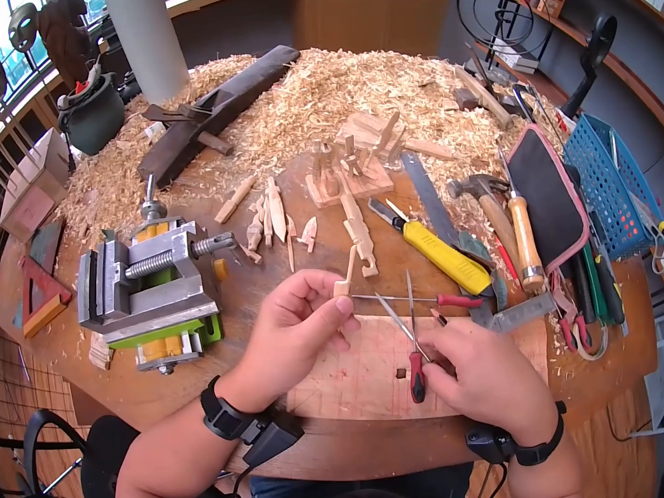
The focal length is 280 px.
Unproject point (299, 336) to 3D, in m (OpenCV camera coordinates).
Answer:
(-0.026, 0.070, 0.217)

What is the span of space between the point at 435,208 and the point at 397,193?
5.7 cm

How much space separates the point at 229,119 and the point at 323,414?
0.488m

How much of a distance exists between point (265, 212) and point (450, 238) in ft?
0.807

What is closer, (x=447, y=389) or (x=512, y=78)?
(x=447, y=389)

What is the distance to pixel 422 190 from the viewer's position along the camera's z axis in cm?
38.2

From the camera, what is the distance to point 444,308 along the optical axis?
316 mm

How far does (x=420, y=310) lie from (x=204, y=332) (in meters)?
0.254

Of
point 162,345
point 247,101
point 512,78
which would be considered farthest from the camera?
point 512,78

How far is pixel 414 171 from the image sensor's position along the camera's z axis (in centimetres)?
40.0

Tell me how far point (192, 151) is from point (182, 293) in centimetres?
29.9

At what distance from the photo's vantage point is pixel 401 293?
325 mm

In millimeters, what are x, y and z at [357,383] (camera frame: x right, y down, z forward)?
(26, 141, 272)

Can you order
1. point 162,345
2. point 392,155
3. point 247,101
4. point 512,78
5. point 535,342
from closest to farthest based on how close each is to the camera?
1. point 162,345
2. point 535,342
3. point 392,155
4. point 247,101
5. point 512,78

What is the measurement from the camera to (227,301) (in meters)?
0.327

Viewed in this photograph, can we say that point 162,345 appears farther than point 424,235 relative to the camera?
No

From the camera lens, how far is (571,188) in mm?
241

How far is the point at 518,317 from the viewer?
0.286m

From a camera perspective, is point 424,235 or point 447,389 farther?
point 424,235

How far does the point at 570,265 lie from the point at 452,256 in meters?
0.219

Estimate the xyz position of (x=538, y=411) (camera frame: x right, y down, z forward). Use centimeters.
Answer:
(16.6, 13.4, 15.6)

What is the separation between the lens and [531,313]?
0.944 feet

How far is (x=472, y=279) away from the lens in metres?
0.300
